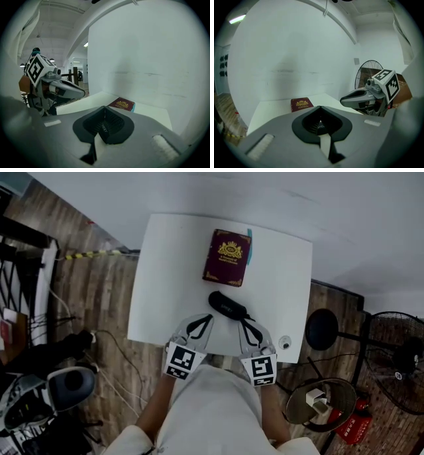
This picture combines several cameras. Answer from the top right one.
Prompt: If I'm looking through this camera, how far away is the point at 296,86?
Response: 469mm

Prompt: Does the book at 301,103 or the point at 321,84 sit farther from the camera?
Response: The point at 321,84

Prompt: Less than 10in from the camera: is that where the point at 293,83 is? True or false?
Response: False

